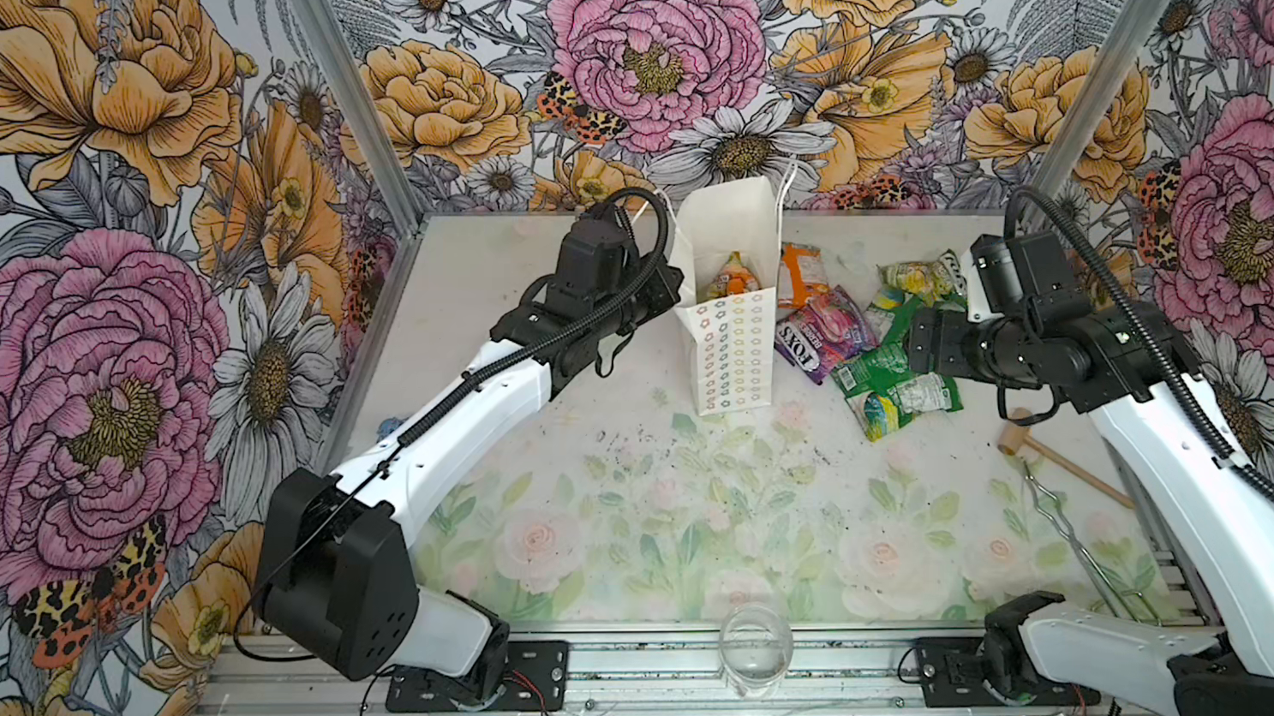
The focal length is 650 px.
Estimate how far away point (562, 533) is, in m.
0.865
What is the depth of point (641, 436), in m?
0.953
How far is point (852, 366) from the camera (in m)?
0.993
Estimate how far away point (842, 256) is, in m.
1.185
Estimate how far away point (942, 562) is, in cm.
84.5
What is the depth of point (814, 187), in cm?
123.6
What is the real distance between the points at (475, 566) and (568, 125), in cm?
69.7
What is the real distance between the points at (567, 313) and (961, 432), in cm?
63.8
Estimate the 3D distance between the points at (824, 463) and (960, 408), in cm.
22.8
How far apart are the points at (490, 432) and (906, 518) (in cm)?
60.9
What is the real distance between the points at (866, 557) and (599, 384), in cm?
45.0
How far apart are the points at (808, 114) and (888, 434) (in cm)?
53.8
